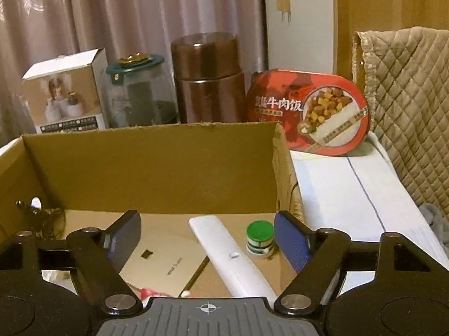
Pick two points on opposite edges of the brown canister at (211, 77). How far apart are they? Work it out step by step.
Physical size ≈ 10.5 cm
Edge pixels: (174, 81), (243, 75)
Size in pixels = √((243 - 174)² + (81 - 75)²) = 69 px
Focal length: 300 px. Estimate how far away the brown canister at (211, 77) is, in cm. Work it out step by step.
Distance from the camera = focal length · physical size / size in pixels = 300 · 10.5 / 69 = 45.7 cm
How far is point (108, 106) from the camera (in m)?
0.492
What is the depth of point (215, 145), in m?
0.325
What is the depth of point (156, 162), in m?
0.344
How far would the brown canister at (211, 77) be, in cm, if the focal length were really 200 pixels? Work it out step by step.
Distance from the camera = focal length · physical size / size in pixels = 200 · 10.5 / 69 = 30.4 cm
